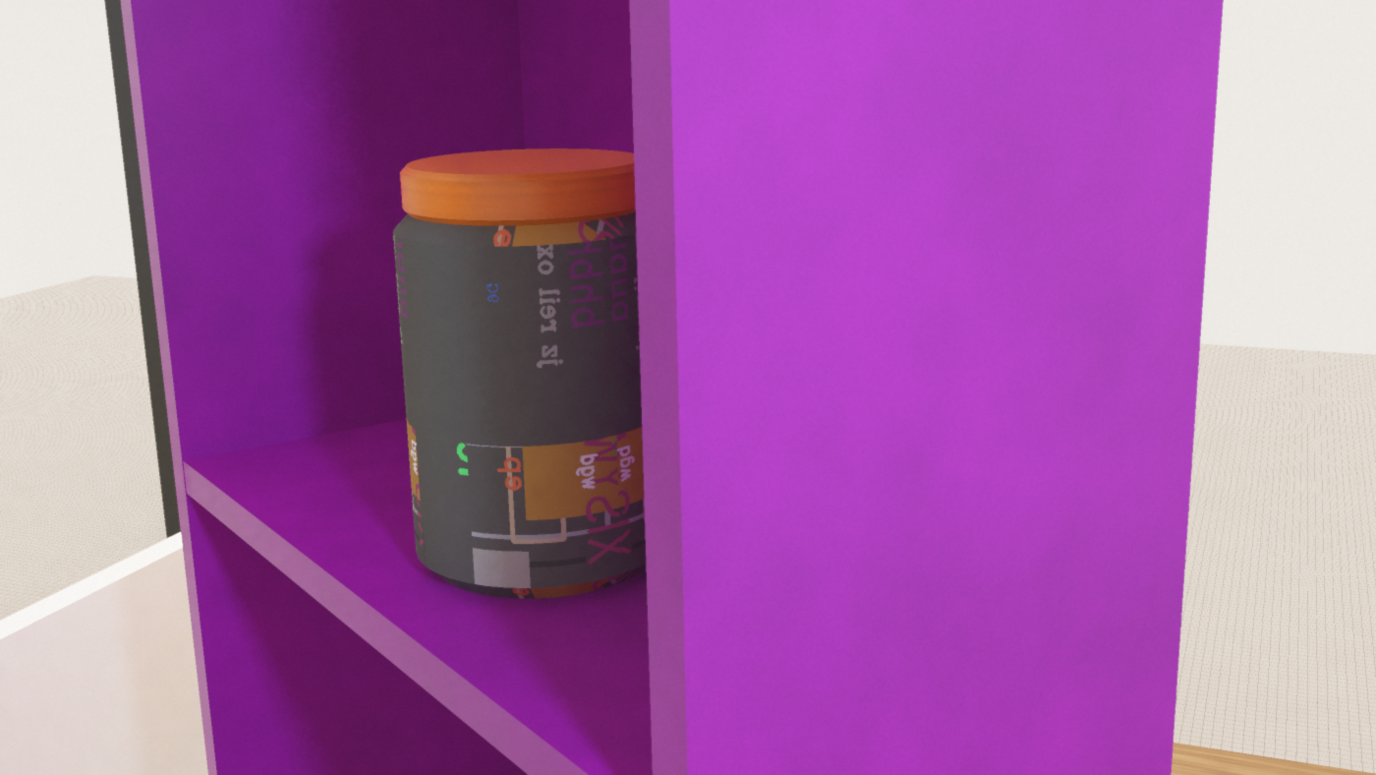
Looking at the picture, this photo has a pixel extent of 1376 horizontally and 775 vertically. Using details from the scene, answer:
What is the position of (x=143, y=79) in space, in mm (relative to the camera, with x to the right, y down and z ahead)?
(-209, -118, 577)

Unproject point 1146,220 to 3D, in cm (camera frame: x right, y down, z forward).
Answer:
(11.4, -4.1, 37.3)

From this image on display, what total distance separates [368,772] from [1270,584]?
8.059ft

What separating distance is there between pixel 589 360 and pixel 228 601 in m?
0.272

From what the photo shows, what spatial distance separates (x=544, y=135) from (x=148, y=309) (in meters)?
2.210

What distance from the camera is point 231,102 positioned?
0.598 metres

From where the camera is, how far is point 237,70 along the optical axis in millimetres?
597

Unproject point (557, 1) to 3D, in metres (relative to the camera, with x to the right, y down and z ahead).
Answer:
(-0.055, -0.163, 0.633)

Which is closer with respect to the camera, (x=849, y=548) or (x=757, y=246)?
(x=757, y=246)

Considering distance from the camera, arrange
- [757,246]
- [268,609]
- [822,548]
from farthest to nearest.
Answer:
[268,609]
[822,548]
[757,246]

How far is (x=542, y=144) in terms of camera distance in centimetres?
66.4

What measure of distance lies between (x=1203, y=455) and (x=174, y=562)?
3057mm

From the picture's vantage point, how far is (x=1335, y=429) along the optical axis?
12.356 feet

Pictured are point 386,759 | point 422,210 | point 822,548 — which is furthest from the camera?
point 386,759

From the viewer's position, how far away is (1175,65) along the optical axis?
0.367 meters

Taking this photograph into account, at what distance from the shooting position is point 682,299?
0.296 meters

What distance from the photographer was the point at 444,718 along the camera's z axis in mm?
712

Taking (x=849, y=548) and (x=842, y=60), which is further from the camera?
(x=849, y=548)

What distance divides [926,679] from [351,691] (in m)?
0.390

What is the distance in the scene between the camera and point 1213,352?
4.570 metres

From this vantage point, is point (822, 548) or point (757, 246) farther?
point (822, 548)

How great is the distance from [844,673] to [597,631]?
117 mm

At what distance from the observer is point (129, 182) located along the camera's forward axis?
2.625m
